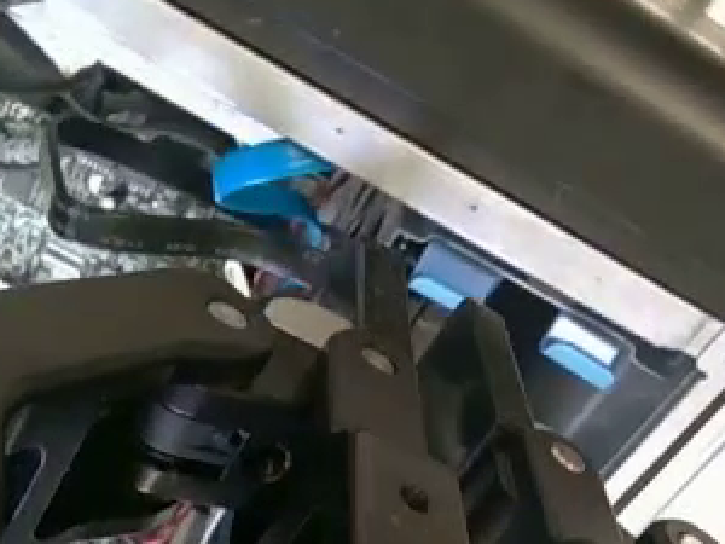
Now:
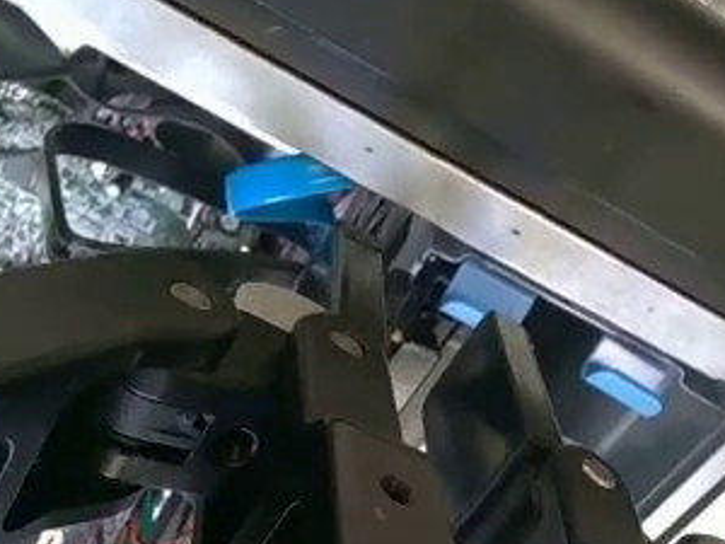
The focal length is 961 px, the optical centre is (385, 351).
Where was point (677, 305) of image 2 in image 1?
[625, 278]
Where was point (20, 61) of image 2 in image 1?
[22, 78]
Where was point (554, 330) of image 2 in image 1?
[515, 306]
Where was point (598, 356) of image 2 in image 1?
[555, 331]
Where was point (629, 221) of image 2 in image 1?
[577, 197]
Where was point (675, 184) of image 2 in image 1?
[617, 163]
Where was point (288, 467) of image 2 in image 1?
moved
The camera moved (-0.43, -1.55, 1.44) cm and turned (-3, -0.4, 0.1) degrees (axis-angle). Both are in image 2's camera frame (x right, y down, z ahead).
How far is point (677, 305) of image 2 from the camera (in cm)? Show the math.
In image 1: (625, 278)
Lens distortion: small
Without the rotation = (625, 278) rotated by (3, 0.4, -0.1) degrees = (633, 227)
Shift in y = 227 - 305 = -78 px
Pixels from centre = 227 - 351 = -124 px
Depth = (focal length * move down - pixels from centre * move ahead) / shift = (961 * (-1.55) - (-124) * 1.44) / (-78) = (-1489.55 - (-178.56)) / (-78) = -1310.99 / (-78) = 16.8 cm
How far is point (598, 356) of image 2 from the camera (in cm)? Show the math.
In image 1: (555, 331)
Lens distortion: small
Without the rotation = (555, 331) rotated by (3, 0.4, -0.1) degrees = (562, 280)
Shift in y = 280 - 356 = -76 px
Pixels from centre = 280 - 351 = -71 px
Depth = (focal length * move down - pixels from centre * move ahead) / shift = (961 * (-1.55) - (-71) * 1.44) / (-76) = (-1489.55 - (-102.24)) / (-76) = -1387.31 / (-76) = 18.3 cm
